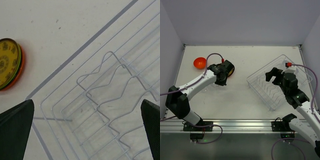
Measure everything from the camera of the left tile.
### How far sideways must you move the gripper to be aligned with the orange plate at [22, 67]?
Left: 17.1 cm

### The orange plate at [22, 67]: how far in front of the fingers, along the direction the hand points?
24.8 cm

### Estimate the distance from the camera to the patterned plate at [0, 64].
50.0 cm

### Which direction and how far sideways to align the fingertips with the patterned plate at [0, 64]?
Left: 23.9 cm

